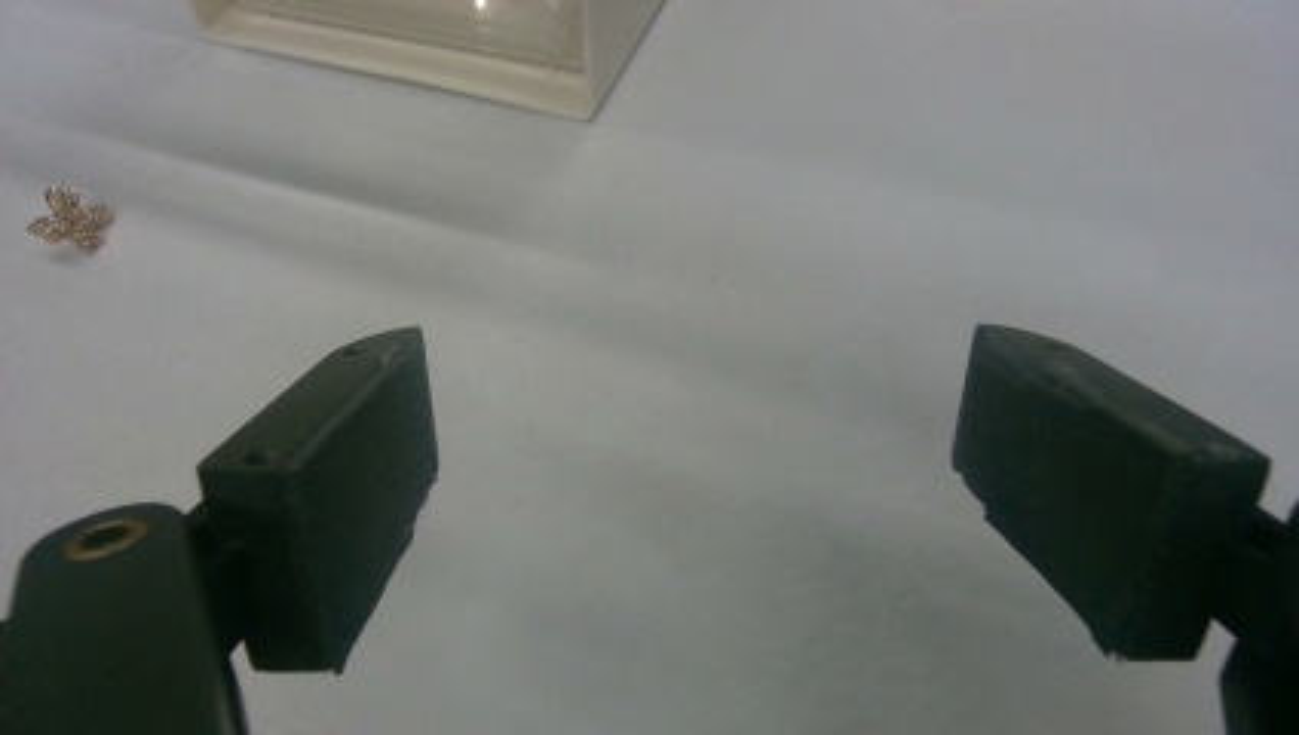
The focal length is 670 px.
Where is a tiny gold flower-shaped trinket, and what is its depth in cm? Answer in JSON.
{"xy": [71, 218], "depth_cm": 16.9}
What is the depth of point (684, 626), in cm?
12.0
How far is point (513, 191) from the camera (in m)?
0.174
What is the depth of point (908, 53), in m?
0.195
